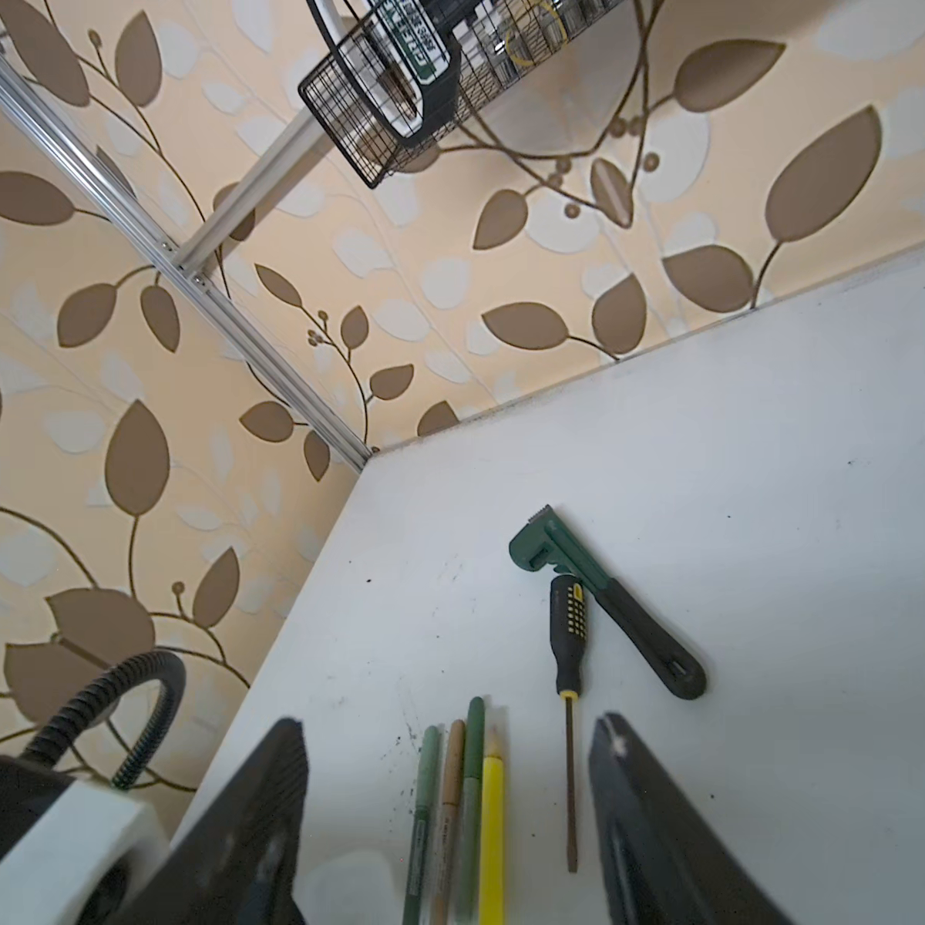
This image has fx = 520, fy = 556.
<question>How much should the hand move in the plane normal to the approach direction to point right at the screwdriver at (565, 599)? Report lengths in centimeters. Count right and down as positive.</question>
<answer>[10, 20]</answer>
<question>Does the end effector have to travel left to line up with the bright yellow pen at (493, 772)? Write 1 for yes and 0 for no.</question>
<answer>0</answer>
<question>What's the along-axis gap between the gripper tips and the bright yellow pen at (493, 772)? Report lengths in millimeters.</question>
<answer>176</answer>
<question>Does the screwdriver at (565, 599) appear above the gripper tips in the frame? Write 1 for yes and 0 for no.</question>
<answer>1</answer>
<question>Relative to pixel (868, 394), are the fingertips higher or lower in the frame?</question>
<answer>lower</answer>
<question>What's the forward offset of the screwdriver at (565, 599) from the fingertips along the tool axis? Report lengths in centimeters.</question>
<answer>26</answer>
